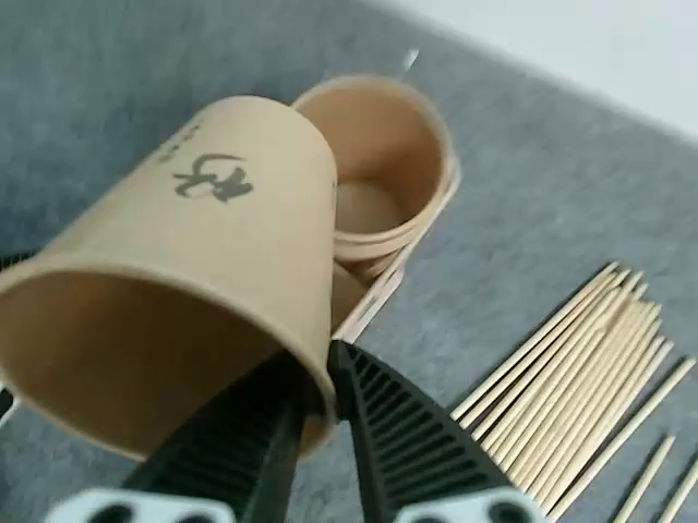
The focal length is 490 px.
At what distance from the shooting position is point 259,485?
0.083 m

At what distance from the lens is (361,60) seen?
0.470 meters

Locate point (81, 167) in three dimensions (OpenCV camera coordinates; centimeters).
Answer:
(-22.6, -7.7, 40.2)

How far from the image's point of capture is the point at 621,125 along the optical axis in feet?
1.535

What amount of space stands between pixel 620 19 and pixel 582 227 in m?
0.177

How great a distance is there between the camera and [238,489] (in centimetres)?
8.1

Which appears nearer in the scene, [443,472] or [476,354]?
[443,472]

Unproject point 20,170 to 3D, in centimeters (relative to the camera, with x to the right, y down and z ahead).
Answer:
(-27.3, -7.4, 39.6)

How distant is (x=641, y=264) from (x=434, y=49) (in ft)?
0.903

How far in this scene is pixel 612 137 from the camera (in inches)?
18.16

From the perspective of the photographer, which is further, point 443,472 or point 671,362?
point 671,362

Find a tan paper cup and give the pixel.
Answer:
(187, 272)

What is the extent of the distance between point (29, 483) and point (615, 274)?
0.449 m

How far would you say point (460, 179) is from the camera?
1.399 feet

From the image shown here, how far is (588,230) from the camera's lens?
1.372ft

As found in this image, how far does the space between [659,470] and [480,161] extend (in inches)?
10.74

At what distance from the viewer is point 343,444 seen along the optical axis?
33.7 centimetres
